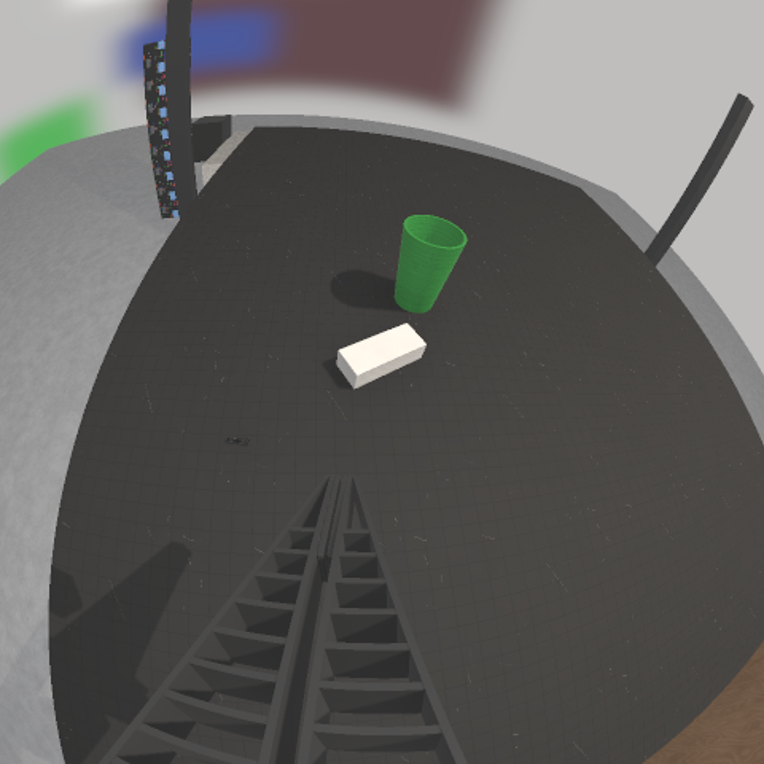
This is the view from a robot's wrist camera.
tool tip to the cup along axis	25.1 cm
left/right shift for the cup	5.2 cm right
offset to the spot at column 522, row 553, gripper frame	12.7 cm right / 14.7 cm down / 10.2 cm forward
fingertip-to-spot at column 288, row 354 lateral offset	8.1 cm left
